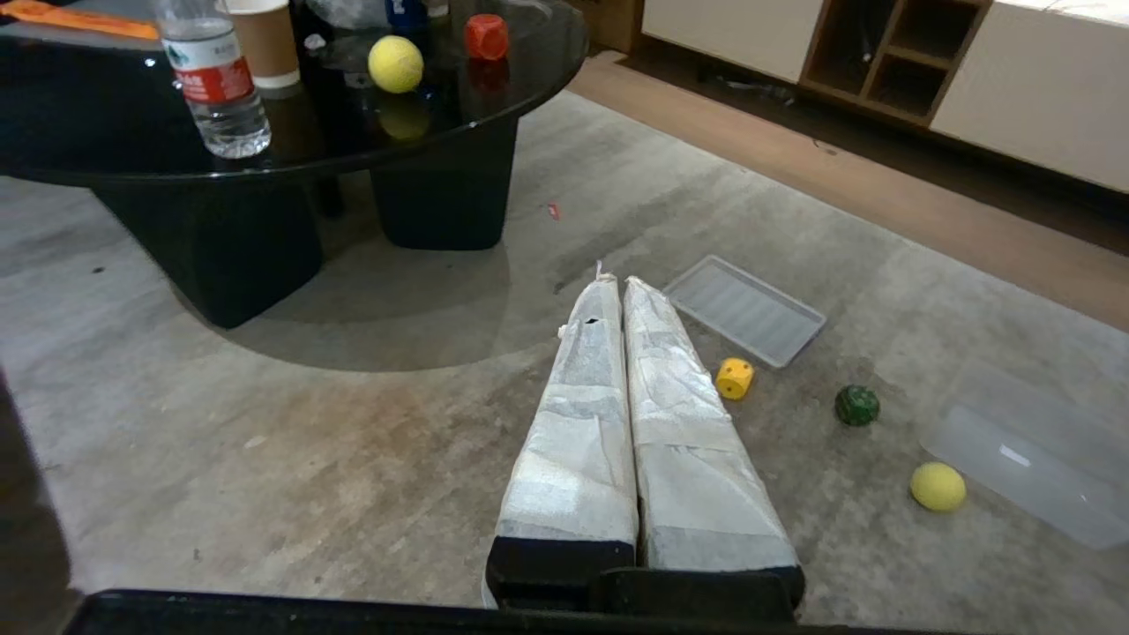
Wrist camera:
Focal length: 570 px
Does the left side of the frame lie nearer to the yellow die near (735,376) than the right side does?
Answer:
No.
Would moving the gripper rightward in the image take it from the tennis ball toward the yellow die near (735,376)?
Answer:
Yes.
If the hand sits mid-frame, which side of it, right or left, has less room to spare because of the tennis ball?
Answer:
Left.
